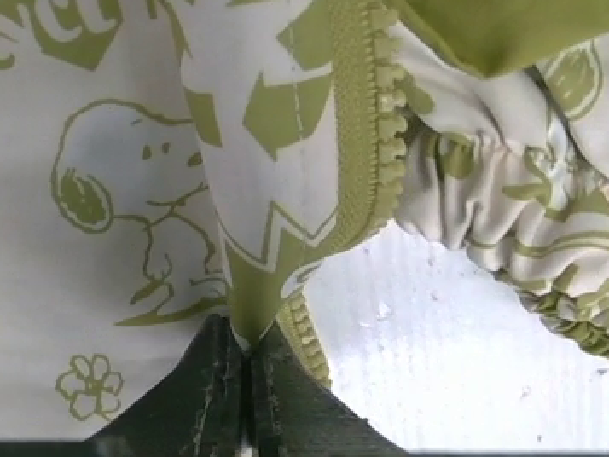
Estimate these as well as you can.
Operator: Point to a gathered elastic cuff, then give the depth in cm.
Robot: (562, 253), 12.4 centimeters
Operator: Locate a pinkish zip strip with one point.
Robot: Not visible
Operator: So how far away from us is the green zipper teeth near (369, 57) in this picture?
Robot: About 10.0 centimeters
